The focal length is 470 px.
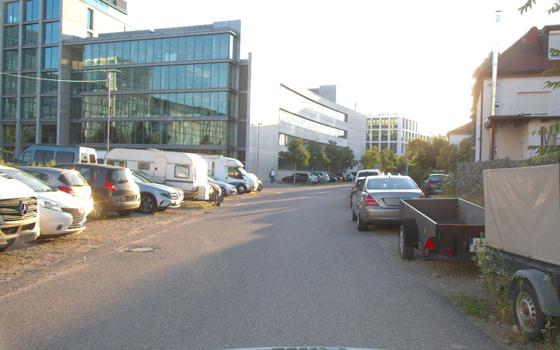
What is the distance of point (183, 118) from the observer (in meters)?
60.9

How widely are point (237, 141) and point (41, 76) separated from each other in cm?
3241

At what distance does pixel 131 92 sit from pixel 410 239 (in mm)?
61008

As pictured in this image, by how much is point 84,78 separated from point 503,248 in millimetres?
69978

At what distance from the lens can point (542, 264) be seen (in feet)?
15.1

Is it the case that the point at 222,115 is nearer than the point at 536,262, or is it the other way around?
the point at 536,262

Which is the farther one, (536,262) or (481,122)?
(481,122)

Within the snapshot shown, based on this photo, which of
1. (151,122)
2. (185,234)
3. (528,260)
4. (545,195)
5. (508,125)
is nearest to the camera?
(545,195)

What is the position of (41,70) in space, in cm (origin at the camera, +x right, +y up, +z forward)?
(-3576, 1429, 6926)

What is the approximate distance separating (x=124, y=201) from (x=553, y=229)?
12.7 m

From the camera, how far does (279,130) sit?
69.2m

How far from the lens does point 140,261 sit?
27.6 feet

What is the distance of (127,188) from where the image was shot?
14.8m

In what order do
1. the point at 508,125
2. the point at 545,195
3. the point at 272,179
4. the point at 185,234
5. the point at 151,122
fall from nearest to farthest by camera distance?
the point at 545,195 < the point at 185,234 < the point at 508,125 < the point at 272,179 < the point at 151,122

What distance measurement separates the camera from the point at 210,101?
59.7 meters

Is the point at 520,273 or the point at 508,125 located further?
the point at 508,125

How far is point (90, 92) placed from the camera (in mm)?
66004

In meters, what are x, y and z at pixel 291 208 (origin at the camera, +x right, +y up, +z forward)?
(0.32, -1.60, 21.54)

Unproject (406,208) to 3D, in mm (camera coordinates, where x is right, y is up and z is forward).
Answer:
(2568, -737, 9905)

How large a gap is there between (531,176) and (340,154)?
239 feet

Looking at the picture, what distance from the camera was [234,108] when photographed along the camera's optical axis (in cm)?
6055

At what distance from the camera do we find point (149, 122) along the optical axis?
62.8 meters

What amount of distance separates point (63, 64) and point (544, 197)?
242 ft
